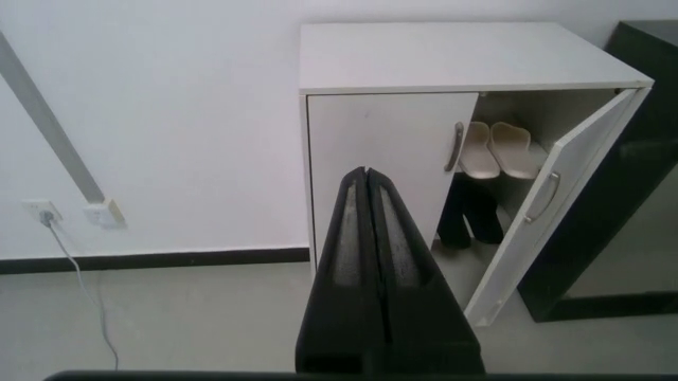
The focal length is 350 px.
Distance from the dark slippers seen at <473, 216> to pixel <311, 214> in centimetres?
49.8

Where along the depth axis is the dark slippers seen at <473, 216>, counting from the camera in centimetres?
91.0

Find the distance between pixel <218, 313> and the camera. Use centimetres.
109.7

Estimate the camera's range to pixel <172, 46>. Use centimetres.
70.4

Which object lies further away from the lens, pixel <105, 36> or pixel <206, 338>?
pixel <206, 338>

How much distance separates the camera from pixel <246, 282> in centimetres?
116.8

In this image, which is closer: pixel <561, 231> or pixel <311, 214>?
pixel <311, 214>

Estimate the true distance between pixel <105, 36> and pixel <246, 282>. Use centimetres.
79.6

